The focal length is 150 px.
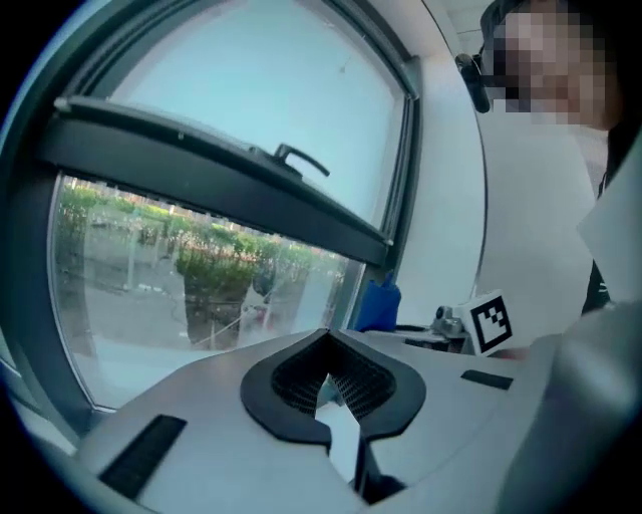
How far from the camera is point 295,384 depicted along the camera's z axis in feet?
0.223

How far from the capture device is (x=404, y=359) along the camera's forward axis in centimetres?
6.5

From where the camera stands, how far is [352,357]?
7.8 cm

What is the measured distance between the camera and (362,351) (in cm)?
7.4

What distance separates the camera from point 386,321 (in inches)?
6.73

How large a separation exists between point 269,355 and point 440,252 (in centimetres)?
50.6

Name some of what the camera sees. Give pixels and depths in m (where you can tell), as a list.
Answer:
- glass (201, 270)
- cloth (380, 304): 0.173 m
- handle (301, 158)

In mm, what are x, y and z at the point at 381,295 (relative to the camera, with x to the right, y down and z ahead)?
(70, 49, 174)

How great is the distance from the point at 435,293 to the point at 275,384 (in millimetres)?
484

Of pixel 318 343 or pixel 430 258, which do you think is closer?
pixel 318 343

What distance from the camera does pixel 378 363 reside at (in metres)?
0.061

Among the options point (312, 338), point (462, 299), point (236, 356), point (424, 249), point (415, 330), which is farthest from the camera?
point (424, 249)

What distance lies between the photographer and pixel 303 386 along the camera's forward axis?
0.074 meters

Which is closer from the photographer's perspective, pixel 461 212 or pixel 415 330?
pixel 415 330

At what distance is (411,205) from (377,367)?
539mm

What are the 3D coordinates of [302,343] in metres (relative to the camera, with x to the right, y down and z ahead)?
(-0.013, 0.053, 0.083)

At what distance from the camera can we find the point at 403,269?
464 millimetres

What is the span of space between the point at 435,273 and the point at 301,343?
0.467m
